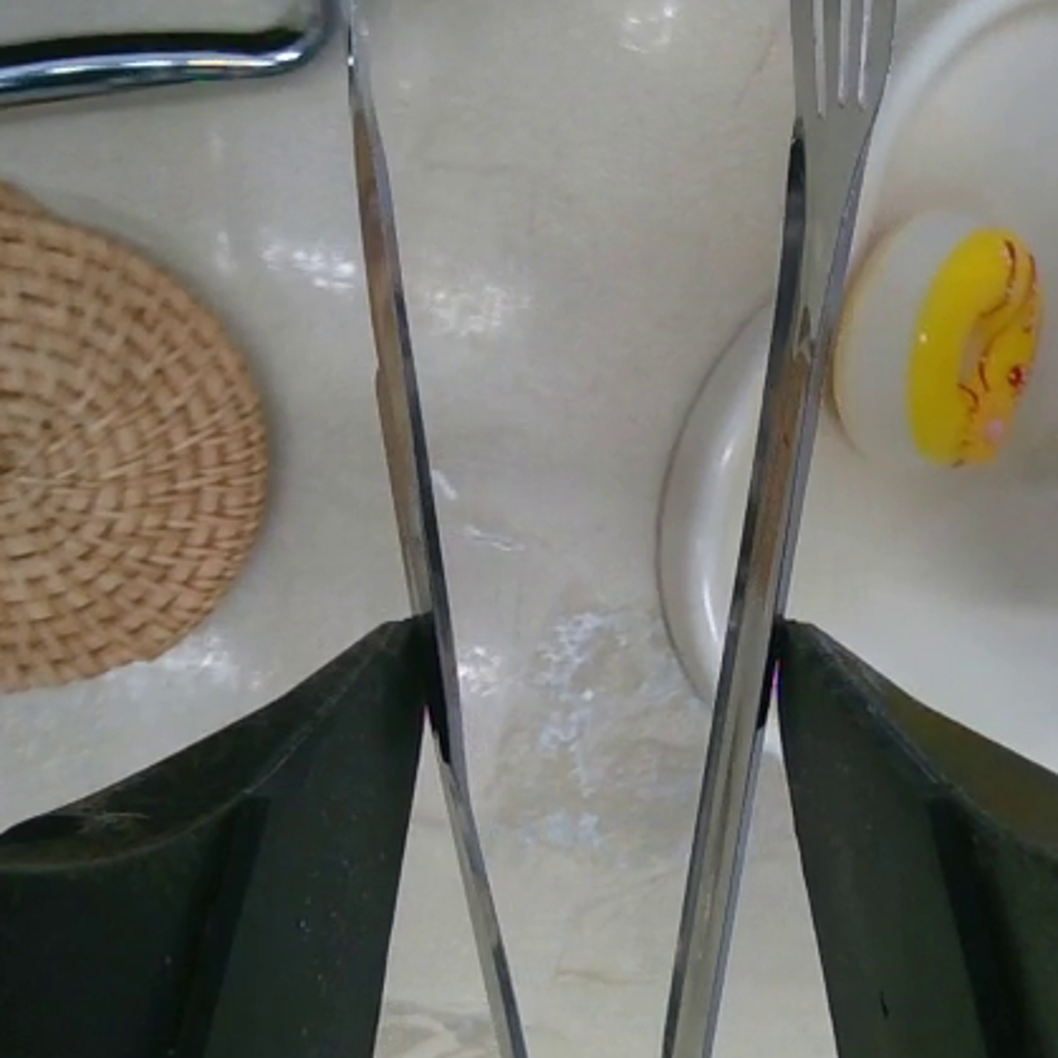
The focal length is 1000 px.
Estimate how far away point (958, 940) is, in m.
0.074
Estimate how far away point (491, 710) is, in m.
0.267
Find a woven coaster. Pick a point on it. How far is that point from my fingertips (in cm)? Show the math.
Where the fingertips would meet: at (601, 645), depth ≈ 14.9 cm
Woven coaster: at (26, 422), depth ≈ 19.2 cm
Ahead = object depth − fingertip depth = 19.2 − 14.9 = 4.3 cm
Right of the fingertips ≈ -11.2 cm
Down from the fingertips ≈ -3.8 cm
Total distance = √(ahead² + right² + down²) = √(4.3² + (-11.2)² + (-3.8)²) = 12.6 cm
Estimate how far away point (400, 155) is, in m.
0.219
